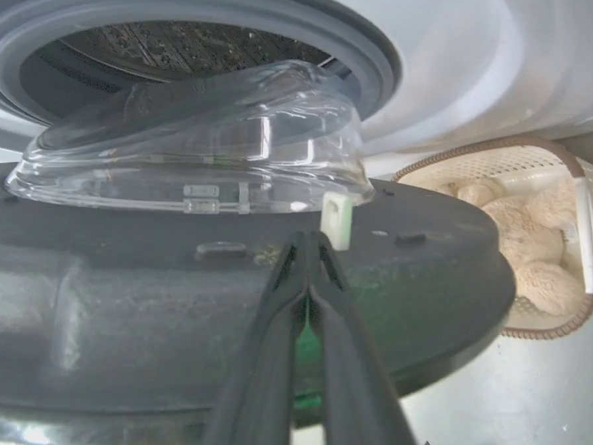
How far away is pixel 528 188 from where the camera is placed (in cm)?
43.0

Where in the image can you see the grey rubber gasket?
[355, 47]

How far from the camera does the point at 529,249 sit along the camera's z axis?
40.5 centimetres

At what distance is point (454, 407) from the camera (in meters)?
0.624

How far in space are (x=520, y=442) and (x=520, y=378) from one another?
11.1 centimetres

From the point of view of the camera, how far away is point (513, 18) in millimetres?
138

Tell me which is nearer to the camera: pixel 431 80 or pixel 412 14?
pixel 412 14

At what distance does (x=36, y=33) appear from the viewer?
0.144 metres

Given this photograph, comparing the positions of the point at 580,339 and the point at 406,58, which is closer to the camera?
the point at 406,58

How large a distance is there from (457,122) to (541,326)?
291 millimetres

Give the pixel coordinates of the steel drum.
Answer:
(177, 47)

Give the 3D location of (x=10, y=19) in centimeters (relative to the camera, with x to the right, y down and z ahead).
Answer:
(-12.6, -8.9, 13.5)

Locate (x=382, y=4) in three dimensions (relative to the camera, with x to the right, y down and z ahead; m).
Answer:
(0.036, -0.092, 0.134)

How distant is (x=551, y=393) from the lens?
0.472 metres

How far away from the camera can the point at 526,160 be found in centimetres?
37.1

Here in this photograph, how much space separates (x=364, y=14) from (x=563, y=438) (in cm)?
64.1

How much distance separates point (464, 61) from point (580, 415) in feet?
1.791

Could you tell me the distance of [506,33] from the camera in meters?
0.151

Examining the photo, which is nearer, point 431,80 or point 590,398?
point 431,80
